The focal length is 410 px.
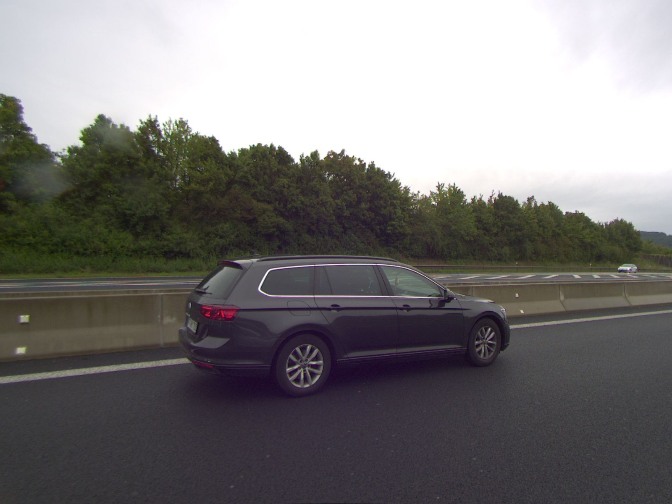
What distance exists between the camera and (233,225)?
1454 inches

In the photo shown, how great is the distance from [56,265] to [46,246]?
2091 millimetres

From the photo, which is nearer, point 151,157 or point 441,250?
point 151,157

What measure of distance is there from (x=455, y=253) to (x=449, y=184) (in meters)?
10.5

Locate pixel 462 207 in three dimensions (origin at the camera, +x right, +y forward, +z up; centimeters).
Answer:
(1761, 5763, 601)

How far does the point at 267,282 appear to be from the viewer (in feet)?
14.6

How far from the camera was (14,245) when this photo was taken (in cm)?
2816

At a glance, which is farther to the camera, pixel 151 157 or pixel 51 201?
pixel 151 157

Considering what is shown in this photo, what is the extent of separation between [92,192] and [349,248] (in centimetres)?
2475

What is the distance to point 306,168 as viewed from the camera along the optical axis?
46.2 meters

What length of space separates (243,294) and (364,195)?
142 ft

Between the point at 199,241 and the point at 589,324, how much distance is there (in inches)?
1236

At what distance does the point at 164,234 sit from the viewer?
33396mm

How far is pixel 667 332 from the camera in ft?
27.2

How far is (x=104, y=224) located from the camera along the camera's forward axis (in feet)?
104

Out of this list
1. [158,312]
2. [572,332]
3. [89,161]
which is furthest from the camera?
[89,161]

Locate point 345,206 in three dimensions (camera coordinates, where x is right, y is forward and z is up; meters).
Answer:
(1.11, 45.65, 4.90)

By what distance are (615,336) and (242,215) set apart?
3318 centimetres

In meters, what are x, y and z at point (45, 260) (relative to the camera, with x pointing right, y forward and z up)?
(-19.52, 27.83, -0.55)

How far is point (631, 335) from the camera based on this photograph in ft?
25.4

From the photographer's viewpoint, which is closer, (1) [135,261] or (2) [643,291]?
(2) [643,291]

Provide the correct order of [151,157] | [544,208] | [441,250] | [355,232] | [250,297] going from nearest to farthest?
[250,297], [151,157], [355,232], [441,250], [544,208]

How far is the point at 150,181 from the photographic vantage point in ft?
108
